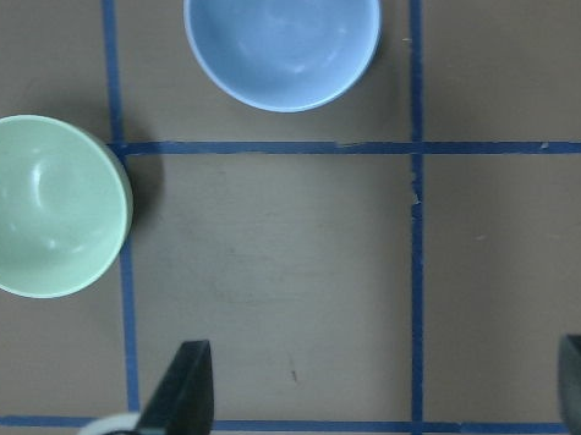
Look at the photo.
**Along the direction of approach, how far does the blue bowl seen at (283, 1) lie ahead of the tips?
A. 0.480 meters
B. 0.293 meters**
B

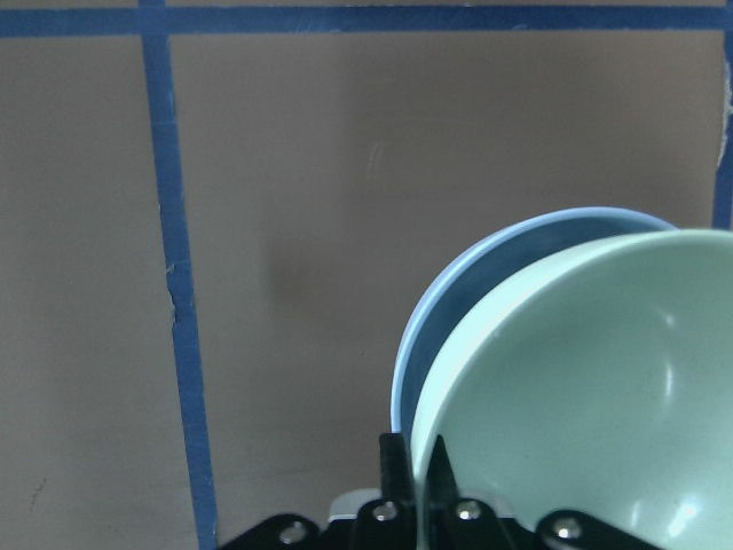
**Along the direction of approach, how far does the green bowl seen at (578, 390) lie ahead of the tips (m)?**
0.028 meters

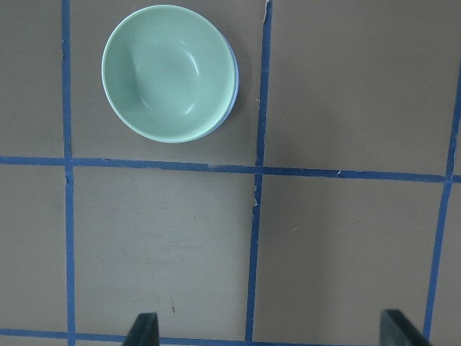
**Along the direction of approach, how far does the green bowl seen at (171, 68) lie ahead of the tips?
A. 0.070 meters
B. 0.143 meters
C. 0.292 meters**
C

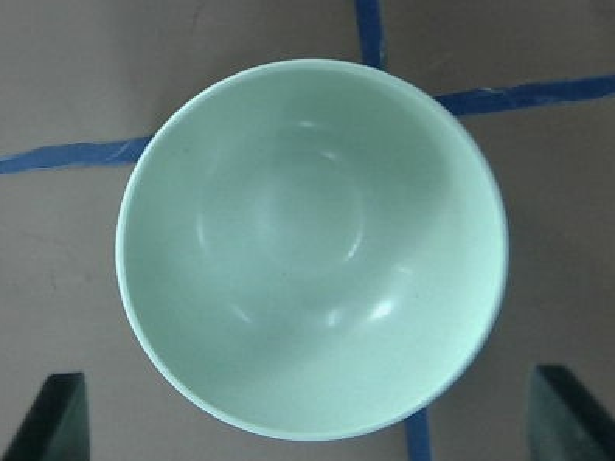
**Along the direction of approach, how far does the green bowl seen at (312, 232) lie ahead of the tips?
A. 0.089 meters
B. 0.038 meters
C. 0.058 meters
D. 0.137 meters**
D

